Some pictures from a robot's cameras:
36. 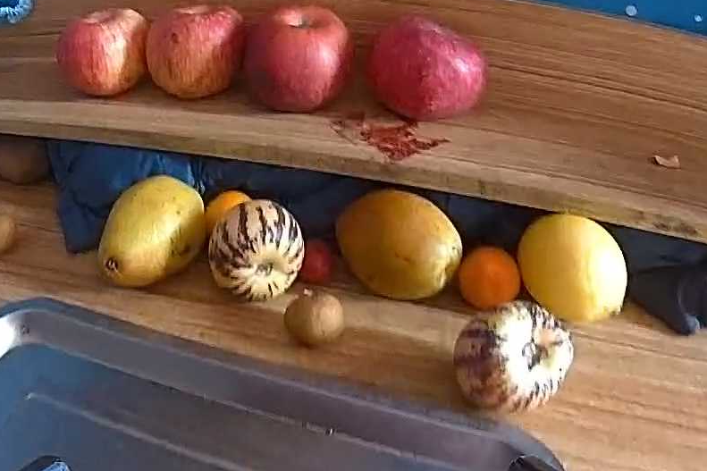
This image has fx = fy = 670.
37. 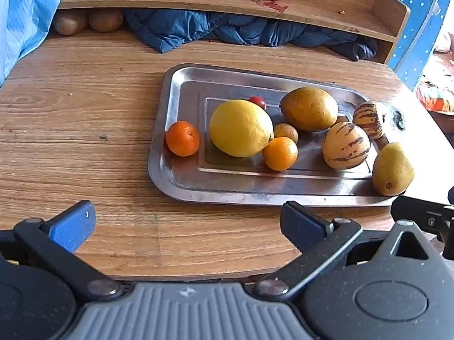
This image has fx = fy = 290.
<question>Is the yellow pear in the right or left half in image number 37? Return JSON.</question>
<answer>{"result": "right"}</answer>
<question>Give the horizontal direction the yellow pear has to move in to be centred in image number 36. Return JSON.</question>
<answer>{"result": "right"}</answer>
